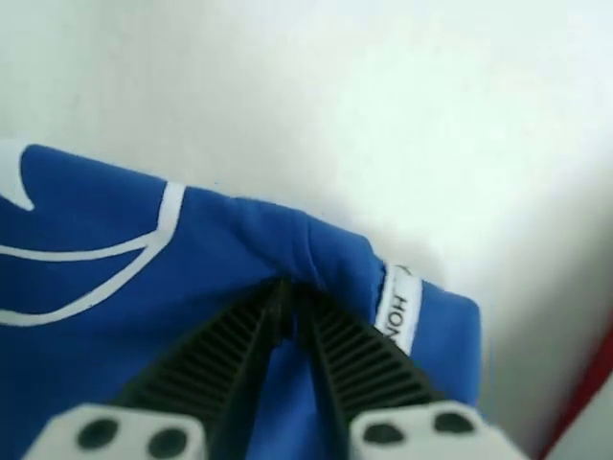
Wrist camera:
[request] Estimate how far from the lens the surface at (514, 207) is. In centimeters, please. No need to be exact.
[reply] 13 cm
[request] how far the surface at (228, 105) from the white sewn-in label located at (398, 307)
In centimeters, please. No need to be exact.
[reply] 7 cm
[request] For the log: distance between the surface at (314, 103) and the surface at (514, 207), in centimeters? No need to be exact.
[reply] 7 cm
